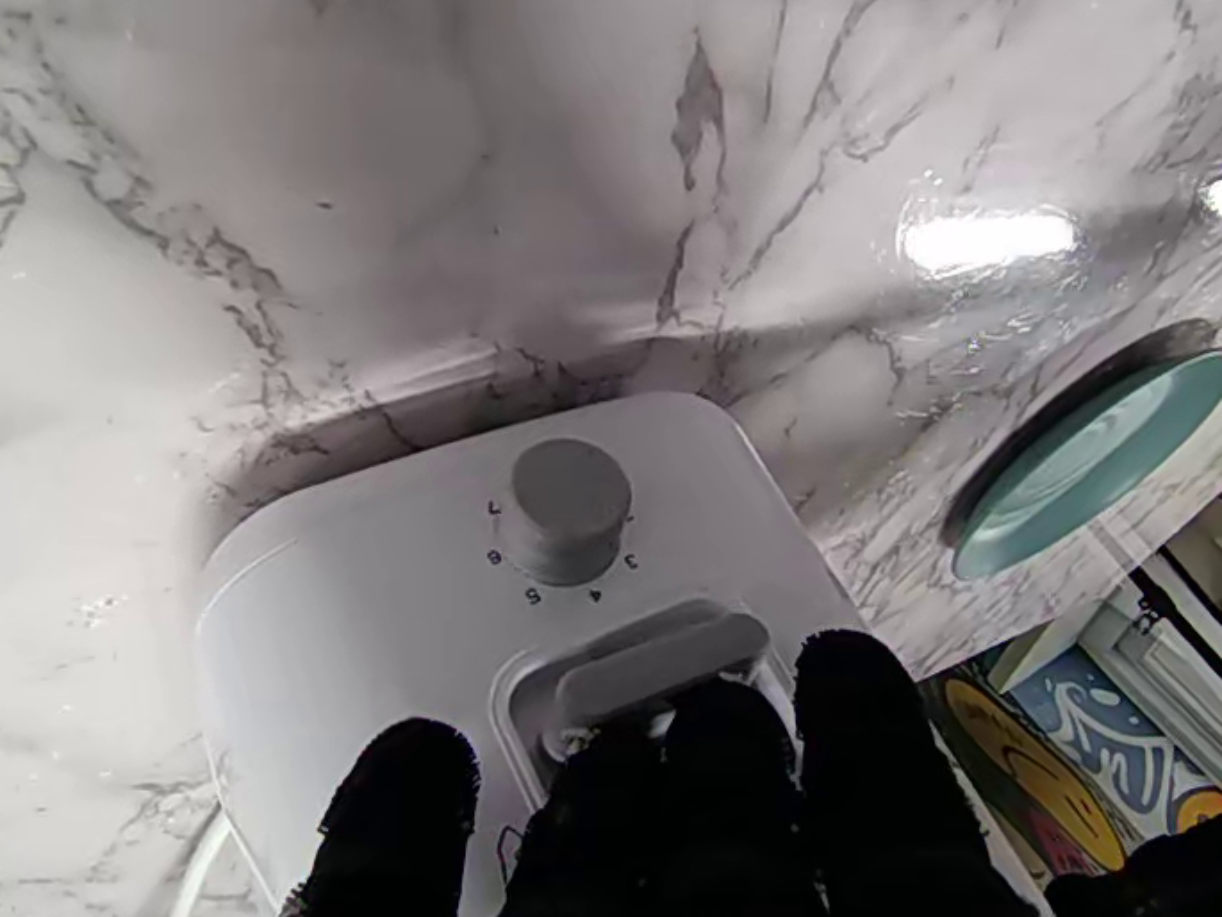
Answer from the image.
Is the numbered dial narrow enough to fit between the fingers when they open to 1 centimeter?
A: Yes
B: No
B: No
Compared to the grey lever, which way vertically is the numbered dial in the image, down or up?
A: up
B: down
A: up
